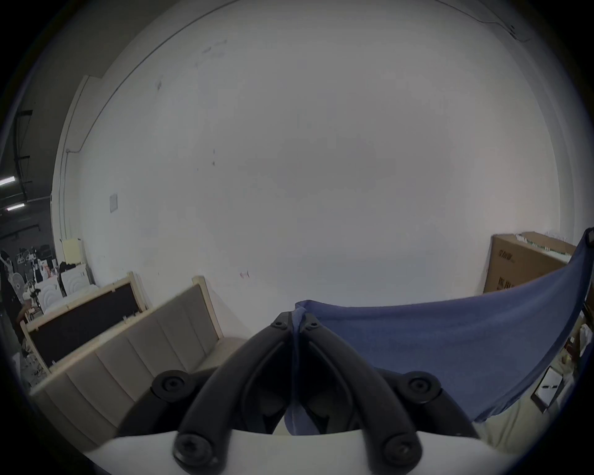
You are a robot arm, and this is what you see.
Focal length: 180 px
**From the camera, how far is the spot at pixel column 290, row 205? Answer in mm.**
687

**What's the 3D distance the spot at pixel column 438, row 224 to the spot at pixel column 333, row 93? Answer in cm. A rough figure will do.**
70

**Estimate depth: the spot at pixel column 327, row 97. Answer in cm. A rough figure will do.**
57

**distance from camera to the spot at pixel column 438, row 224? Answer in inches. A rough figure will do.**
23

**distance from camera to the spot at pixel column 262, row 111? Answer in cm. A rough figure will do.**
63

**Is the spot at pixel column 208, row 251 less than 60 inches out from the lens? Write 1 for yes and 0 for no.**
1

